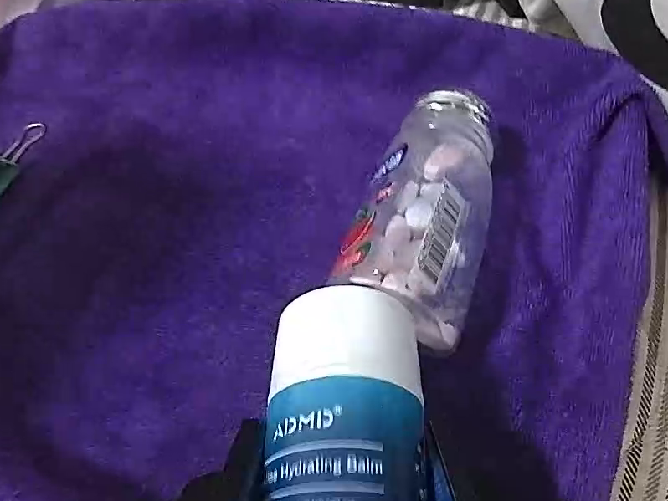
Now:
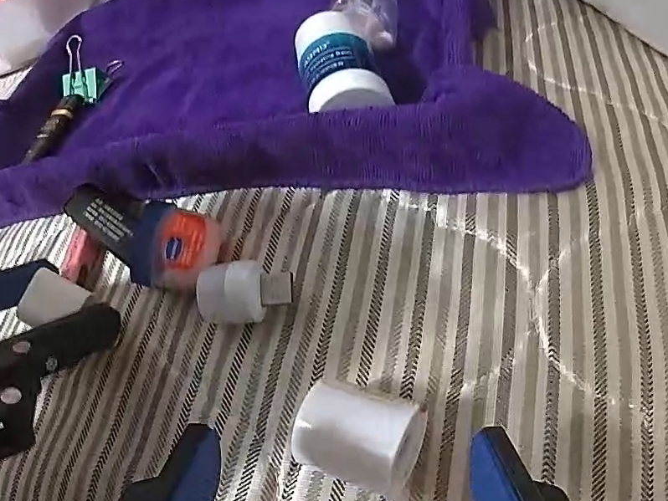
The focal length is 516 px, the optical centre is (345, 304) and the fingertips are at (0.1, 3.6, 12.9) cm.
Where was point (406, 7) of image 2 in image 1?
[502, 203]
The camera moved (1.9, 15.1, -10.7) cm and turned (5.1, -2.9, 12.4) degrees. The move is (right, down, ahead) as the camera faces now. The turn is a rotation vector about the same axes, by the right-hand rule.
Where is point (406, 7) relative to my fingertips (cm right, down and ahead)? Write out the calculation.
In image 1: (502, 203)
Lens distortion: too large to triangulate
Estimated depth ≈ 26.8 cm
Right of the camera ≈ 3.6 cm
Down from the camera ≈ -17.7 cm
From the fingertips = (right, down, depth) − fingertips = (3.6, -17.7, 26.8) − (0.1, 3.6, 12.9) = (3.5, -21.3, 13.9) cm
Between the fingers? no
